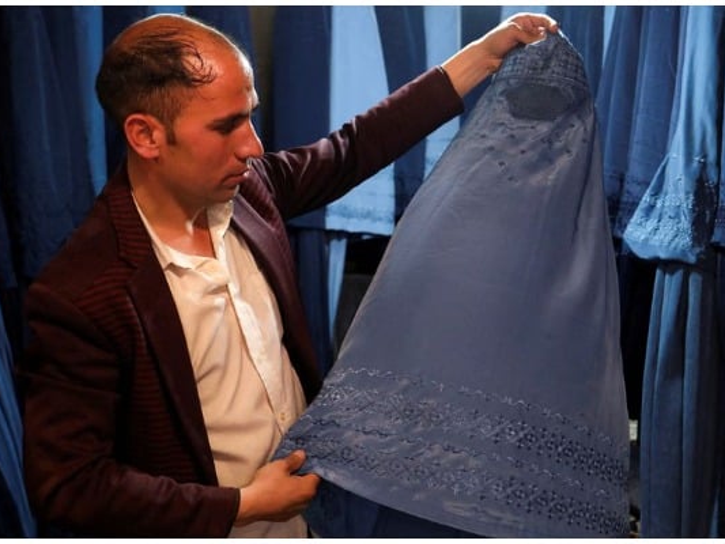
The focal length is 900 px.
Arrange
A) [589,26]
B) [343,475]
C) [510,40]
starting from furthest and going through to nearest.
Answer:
[589,26] → [510,40] → [343,475]

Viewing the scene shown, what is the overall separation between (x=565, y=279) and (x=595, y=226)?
0.07 meters

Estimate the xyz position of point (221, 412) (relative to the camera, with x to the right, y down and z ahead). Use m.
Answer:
(-0.15, 0.15, 0.98)

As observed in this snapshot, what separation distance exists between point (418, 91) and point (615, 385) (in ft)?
1.51

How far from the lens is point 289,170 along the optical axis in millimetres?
1152

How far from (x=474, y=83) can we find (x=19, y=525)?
36.5 inches

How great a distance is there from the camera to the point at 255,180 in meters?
1.09

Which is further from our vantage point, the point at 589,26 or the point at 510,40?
the point at 589,26

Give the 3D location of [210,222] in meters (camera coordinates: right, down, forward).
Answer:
(-0.17, -0.06, 1.01)

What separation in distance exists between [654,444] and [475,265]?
577mm

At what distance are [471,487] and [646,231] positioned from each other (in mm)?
542

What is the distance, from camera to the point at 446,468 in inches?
34.6

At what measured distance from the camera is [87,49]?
1367mm

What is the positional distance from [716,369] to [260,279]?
2.22 feet

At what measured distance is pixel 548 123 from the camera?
1000 mm

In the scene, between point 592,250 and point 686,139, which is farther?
point 686,139

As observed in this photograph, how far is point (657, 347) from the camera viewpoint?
131cm

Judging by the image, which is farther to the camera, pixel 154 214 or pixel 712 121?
pixel 712 121

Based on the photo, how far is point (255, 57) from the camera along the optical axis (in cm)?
147

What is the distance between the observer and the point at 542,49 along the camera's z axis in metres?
1.03

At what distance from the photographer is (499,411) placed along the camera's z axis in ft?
2.92

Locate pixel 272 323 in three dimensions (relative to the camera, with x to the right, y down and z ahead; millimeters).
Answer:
(-102, 58, 1026)

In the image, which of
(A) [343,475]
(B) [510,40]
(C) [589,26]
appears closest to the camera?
(A) [343,475]
